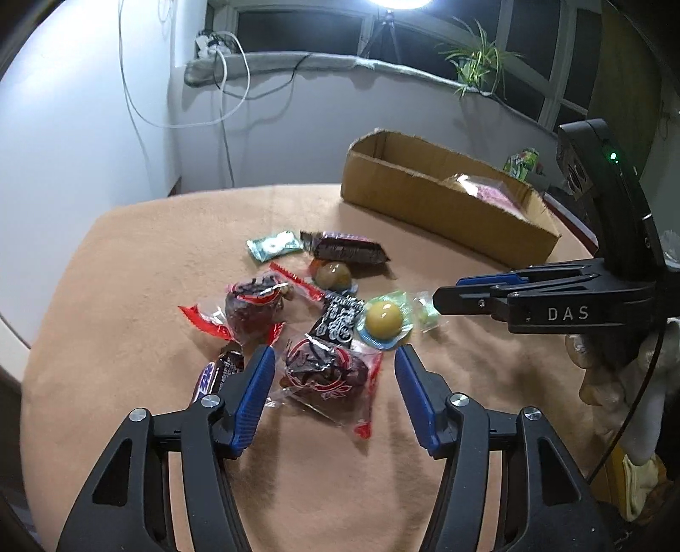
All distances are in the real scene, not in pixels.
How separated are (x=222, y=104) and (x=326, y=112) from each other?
0.272 m

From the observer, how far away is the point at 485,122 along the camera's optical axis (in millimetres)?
645

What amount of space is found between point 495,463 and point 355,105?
0.747m

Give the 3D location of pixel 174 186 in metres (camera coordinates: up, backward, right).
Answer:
(0.273, -0.606, -0.458)

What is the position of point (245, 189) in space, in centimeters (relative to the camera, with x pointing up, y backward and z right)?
(11.5, -29.5, -11.0)

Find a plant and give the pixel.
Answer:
[478, 64]

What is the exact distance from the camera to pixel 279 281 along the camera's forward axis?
0.556 feet

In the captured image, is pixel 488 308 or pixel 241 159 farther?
pixel 241 159

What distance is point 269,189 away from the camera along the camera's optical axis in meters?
0.299

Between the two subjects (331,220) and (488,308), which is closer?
(488,308)

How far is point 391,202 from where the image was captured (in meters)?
0.266

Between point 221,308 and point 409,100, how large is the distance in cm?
73.1

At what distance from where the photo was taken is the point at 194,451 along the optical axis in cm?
5.0

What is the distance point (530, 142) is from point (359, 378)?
1.133m

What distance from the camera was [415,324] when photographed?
0.614ft

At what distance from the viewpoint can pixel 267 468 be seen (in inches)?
4.24

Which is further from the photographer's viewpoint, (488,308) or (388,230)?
(388,230)

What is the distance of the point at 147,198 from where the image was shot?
41.2cm
